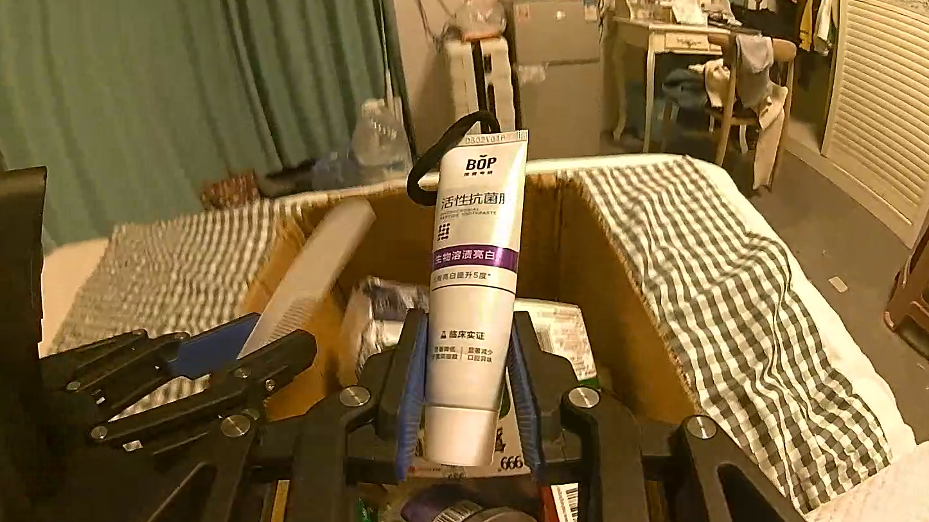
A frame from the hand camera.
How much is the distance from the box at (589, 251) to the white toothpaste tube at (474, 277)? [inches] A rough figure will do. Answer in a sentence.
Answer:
My estimate is 7 inches.
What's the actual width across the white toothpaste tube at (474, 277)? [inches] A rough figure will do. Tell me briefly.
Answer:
Close to 1 inch.
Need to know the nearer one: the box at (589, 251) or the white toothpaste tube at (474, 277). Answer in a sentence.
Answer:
The white toothpaste tube is closer to the camera.
